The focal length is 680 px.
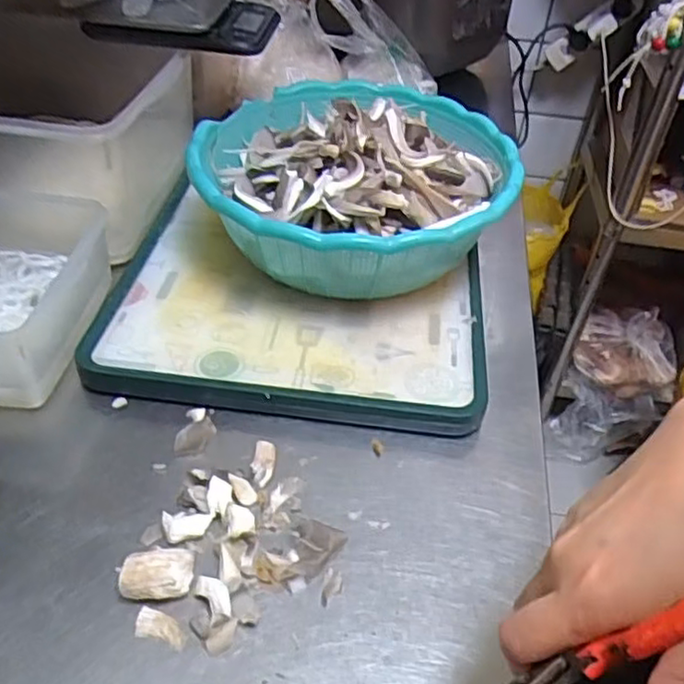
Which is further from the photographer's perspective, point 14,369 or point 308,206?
point 308,206

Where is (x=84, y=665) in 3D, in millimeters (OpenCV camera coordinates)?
(-156, 195, 409)

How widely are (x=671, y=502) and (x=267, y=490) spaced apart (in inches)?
11.85

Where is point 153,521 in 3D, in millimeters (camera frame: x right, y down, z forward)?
(-133, 127, 479)

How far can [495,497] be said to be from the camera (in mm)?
514

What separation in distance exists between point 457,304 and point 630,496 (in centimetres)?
38.0

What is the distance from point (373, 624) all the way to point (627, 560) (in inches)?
8.46

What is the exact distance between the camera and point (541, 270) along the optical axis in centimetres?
138.7

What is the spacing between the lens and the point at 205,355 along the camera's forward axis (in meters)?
0.583

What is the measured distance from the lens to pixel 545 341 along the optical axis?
1419mm

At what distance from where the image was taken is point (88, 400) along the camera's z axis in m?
0.571

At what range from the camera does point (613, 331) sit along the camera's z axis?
1453 mm

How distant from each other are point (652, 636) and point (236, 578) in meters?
0.268

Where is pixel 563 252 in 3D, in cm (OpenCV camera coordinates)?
(46.6, -18.9, 142.4)

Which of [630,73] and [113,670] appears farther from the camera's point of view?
[630,73]

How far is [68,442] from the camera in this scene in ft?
1.770

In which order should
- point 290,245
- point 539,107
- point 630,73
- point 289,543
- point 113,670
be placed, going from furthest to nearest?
1. point 539,107
2. point 630,73
3. point 290,245
4. point 289,543
5. point 113,670

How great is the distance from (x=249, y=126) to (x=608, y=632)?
62.1 cm

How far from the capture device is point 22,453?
53.1 centimetres

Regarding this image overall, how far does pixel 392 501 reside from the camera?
50.8cm

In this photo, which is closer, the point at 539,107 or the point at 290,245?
the point at 290,245

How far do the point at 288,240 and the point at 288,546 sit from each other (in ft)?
0.786

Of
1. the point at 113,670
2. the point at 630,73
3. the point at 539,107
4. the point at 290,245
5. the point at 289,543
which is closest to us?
the point at 113,670
